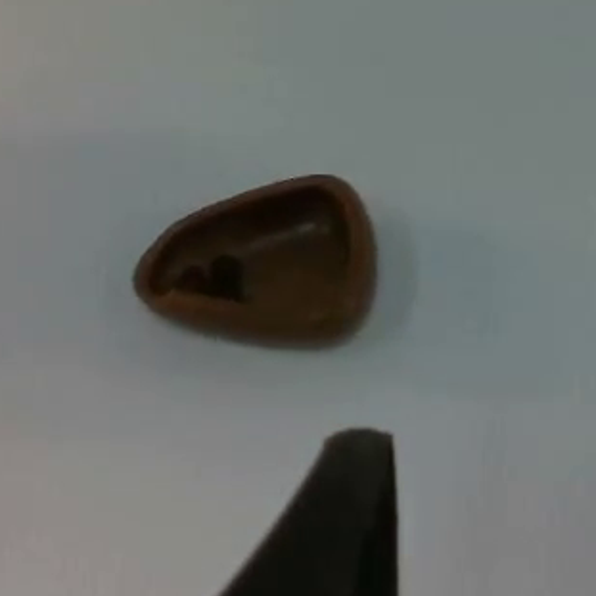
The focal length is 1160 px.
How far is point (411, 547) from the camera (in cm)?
40.0
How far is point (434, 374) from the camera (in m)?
0.443
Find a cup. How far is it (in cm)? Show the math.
Location: (259, 259)
Endpoints: (138, 261), (376, 261)
Apparent span = 376 - 138 = 238 px
True span ≈ 9.5 cm
Depth = focal length * true span / apparent span = 1160 * 9.5 / 238 = 46.3 cm
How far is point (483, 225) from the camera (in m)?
0.488
